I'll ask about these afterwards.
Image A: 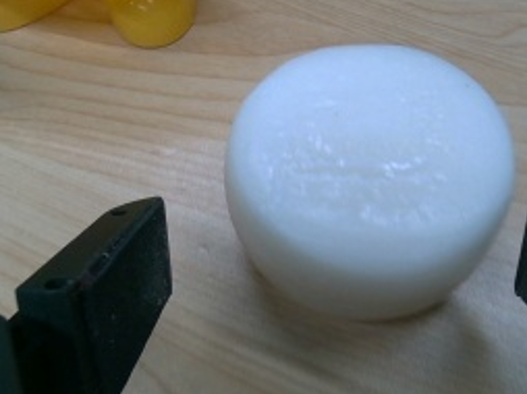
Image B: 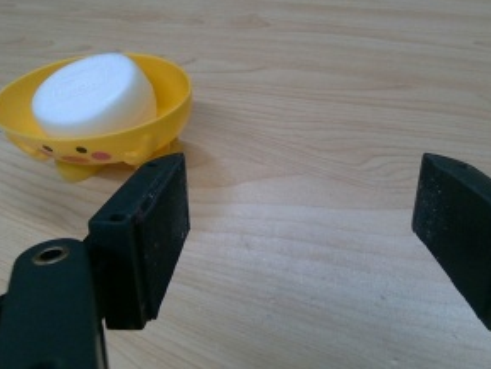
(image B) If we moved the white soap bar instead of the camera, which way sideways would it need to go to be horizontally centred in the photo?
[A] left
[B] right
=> B
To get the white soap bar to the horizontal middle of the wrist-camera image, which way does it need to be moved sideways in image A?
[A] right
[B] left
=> B
